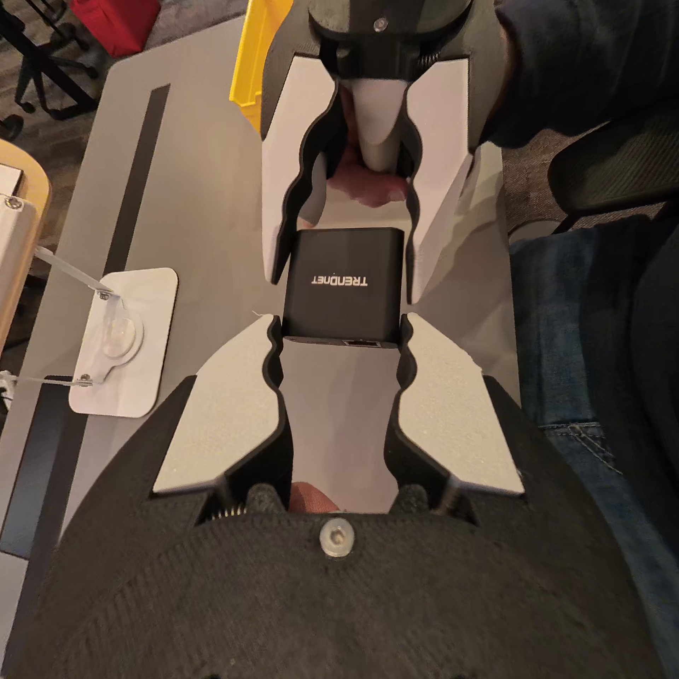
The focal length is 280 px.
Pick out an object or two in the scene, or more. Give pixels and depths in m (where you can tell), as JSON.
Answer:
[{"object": "grey table", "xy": [205, 205], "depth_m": 0.459}, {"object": "clear stand", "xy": [121, 341]}, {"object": "small black switch", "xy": [341, 283], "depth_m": 0.122}]

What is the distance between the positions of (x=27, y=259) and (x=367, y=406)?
389 millimetres

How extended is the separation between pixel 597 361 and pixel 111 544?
1.169 feet

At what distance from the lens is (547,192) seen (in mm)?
1008

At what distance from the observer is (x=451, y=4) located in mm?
117

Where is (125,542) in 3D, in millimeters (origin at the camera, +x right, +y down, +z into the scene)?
(-39, 37, 52)

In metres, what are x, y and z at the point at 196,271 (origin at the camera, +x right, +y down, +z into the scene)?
(-0.217, -0.103, 0.433)

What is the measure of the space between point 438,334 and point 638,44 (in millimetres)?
265

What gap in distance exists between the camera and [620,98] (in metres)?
0.22

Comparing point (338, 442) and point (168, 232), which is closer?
point (338, 442)

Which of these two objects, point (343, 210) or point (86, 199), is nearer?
point (343, 210)

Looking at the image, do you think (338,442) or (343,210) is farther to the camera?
(343,210)

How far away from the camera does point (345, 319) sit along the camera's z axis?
0.12 metres

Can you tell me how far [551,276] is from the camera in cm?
31.5

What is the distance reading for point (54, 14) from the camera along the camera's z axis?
2371mm

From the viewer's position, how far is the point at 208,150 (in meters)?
0.48

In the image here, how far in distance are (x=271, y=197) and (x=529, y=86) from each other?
0.645 ft

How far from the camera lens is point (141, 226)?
19.19 inches
